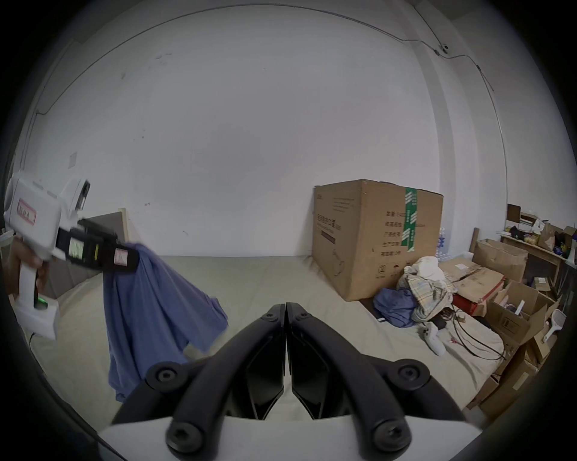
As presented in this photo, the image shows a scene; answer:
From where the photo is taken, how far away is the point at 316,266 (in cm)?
102.5

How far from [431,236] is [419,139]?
121.2cm

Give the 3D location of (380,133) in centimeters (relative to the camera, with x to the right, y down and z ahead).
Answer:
(76.0, -81.0, 112.9)

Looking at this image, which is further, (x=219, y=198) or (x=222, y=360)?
(x=219, y=198)

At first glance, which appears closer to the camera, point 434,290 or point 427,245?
point 434,290

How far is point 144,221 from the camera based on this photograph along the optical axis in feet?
3.35

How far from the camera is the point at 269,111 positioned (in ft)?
3.29

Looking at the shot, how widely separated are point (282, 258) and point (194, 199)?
0.74 meters

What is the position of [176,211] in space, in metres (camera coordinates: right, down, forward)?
(-0.808, -0.142, 1.055)

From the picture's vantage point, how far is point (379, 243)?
2.024 ft

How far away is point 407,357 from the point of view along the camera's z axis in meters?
0.32

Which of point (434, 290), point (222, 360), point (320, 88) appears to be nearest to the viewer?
point (222, 360)

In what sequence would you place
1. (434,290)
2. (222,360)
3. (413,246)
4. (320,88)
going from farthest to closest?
(320,88) → (413,246) → (434,290) → (222,360)

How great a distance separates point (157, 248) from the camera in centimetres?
107.9

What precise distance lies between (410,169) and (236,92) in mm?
1578

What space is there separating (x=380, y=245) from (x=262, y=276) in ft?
1.94

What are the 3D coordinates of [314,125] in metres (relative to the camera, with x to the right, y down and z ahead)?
(0.187, -0.756, 1.062)

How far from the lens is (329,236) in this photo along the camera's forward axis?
89.0cm

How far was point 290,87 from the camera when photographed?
0.97 meters

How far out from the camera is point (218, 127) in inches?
38.61

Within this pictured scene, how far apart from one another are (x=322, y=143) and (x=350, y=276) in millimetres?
922

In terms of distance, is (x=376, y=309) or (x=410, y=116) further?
(x=410, y=116)

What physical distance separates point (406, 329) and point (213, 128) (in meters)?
1.51
